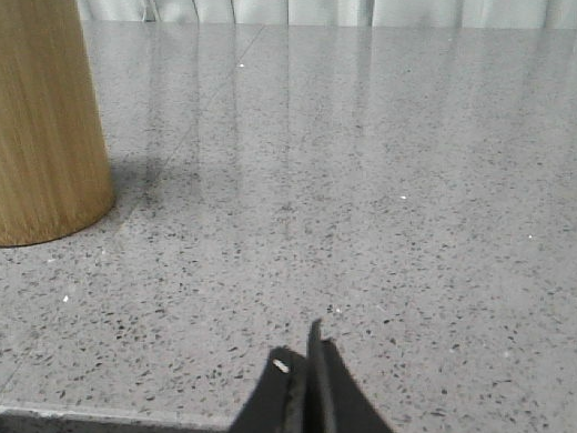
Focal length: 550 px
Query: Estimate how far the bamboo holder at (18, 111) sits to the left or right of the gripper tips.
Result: It comes to 12.3 cm left.
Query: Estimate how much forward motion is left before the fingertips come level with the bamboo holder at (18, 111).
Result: 14.3 cm along the approach axis.
